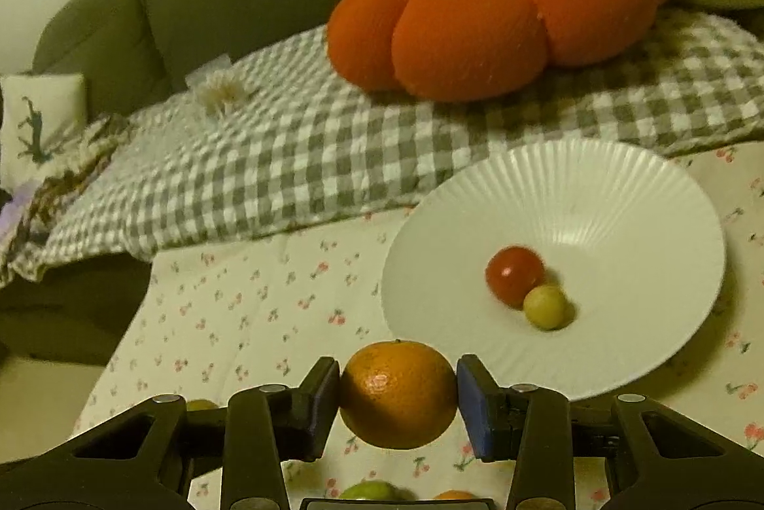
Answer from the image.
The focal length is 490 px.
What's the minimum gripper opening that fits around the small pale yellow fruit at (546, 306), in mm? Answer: 27
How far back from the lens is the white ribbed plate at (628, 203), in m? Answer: 0.297
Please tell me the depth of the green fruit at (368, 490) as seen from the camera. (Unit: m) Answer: 0.225
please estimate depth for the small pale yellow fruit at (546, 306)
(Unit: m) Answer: 0.266
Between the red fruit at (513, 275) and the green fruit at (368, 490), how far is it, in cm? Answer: 14.7
